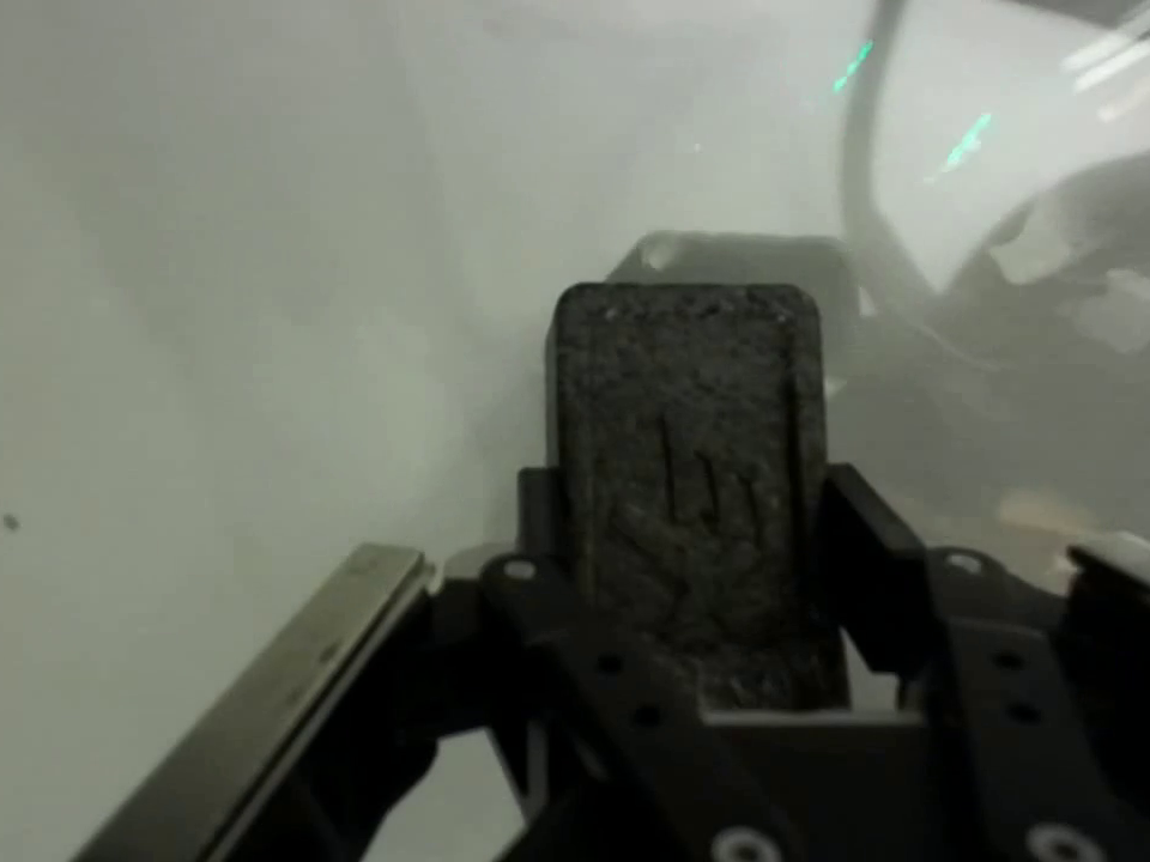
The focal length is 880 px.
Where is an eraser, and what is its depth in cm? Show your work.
Position in the image: (690, 384)
Edges: (675, 283), (708, 699)
Size in pixels = sqrt((708 - 675)**2 + (699 - 283)**2) = 417 px
True size ~ 7.7 cm
Depth = focal length * true size / size in pixels = 880 * 7.7 / 417 = 16.2 cm
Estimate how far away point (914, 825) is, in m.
0.082
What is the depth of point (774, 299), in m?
0.171
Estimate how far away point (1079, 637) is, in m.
0.118
